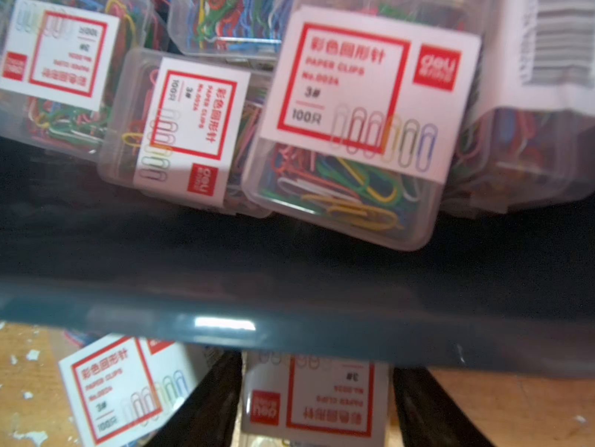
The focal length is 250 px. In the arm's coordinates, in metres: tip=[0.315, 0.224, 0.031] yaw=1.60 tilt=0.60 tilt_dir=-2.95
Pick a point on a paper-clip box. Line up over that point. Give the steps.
Paper-clip box: pixel (312, 402)
Where the gripper would land: (320, 361)
Error right in the picture ≈ -0.002 m
Error up in the picture ≈ -0.010 m
Picture right, in the arm's axes = (cos(yaw), sin(yaw)) = (cos(1.60), sin(1.60)) = (-0.029, 1.000)
Picture up, in the arm's axes = (-sin(yaw), cos(yaw)) = (-1.000, -0.029)
Move = error right × picture right + error up × picture up = -0.002 × (-0.029, 1.000) + (-0.010) × (-1.000, -0.029) = (0.010, -0.002) m
New position = tip + move = (0.315, 0.224) + (0.010, -0.002) = (0.325, 0.222) m
Distance to move = √(0.010² + (-0.002)²) = 0.010 m
Lined up before moving (within 0.02 m)? 0.010 < 0.02, so yes
